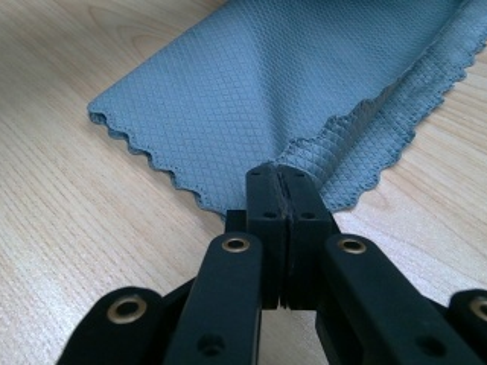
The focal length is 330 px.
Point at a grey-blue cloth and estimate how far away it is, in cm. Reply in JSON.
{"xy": [300, 82], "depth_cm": 15.0}
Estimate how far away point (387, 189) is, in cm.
12.4
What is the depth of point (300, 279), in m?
0.077
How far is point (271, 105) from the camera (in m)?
0.133
